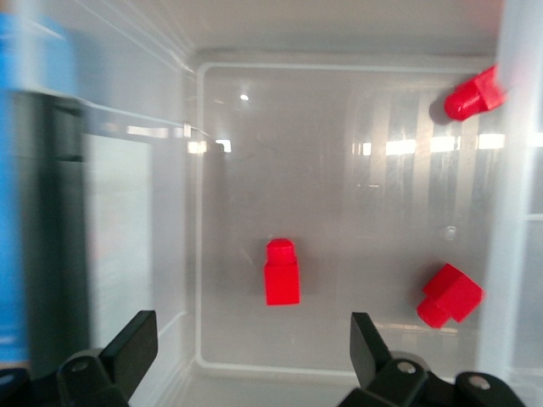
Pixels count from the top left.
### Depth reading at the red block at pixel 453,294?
11.5 in.

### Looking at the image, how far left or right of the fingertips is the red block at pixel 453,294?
Right: 6.7 in.

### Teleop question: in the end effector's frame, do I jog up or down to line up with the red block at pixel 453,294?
Down.

